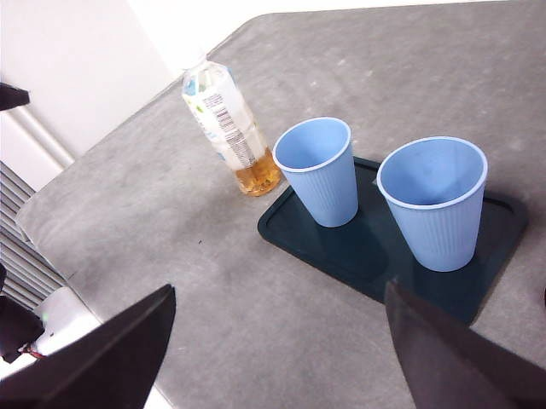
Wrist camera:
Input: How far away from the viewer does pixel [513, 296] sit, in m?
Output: 0.329 m
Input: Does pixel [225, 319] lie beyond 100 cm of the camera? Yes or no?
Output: no
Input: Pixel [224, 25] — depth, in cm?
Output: 99.7 cm
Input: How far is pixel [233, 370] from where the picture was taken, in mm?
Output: 376 mm
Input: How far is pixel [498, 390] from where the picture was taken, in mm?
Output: 68 mm
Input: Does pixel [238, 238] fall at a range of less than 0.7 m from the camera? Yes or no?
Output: yes
